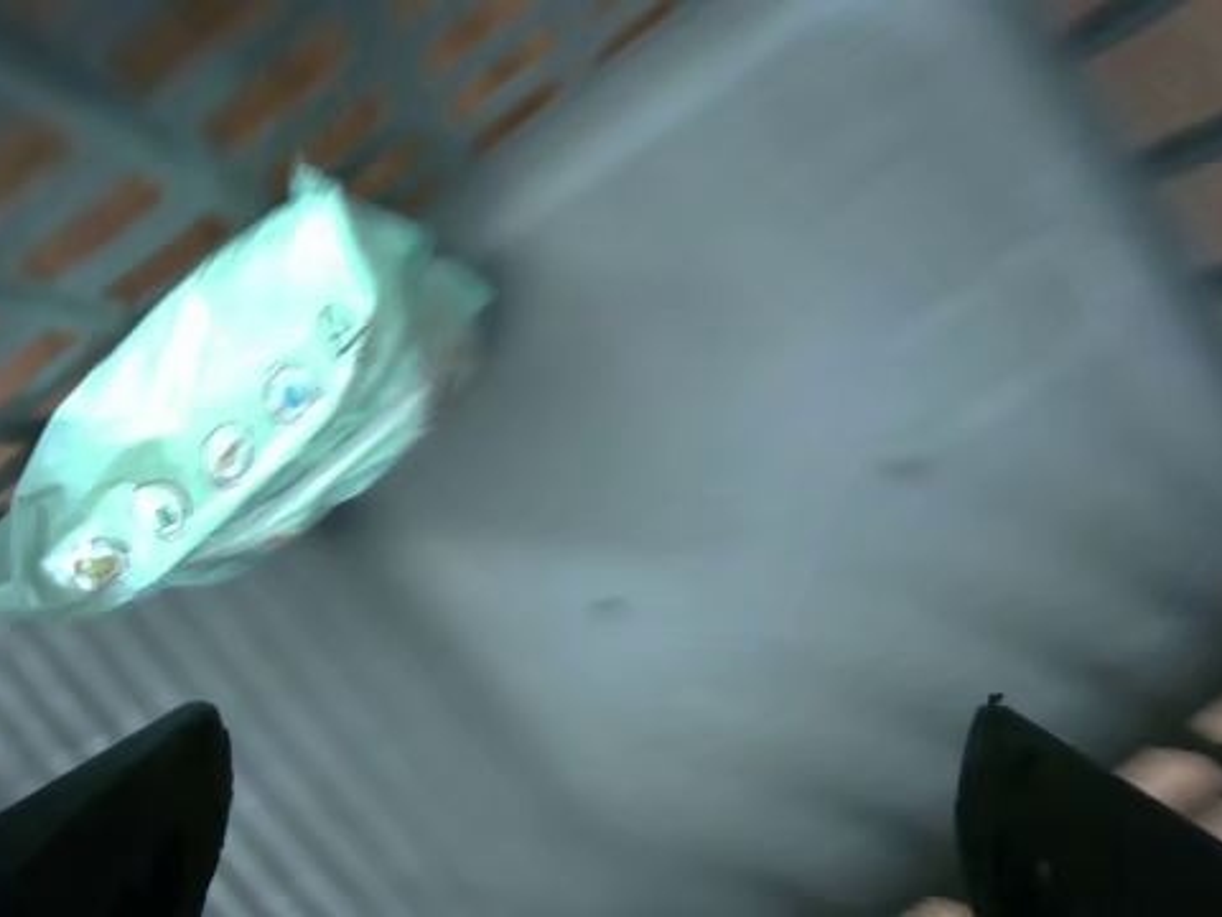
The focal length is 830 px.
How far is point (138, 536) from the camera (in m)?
0.168
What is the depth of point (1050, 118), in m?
0.211
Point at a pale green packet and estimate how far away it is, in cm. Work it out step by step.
Pixel: (250, 408)
Edge pixels: (101, 365), (276, 540)
Apparent size = √((276 - 101)² + (540 - 365)²) = 247 px
Physical size ≈ 4.9 cm
Distance = focal length × physical size / apparent size = 830 × 4.9 / 247 = 16.5 cm
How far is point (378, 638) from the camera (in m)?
0.235
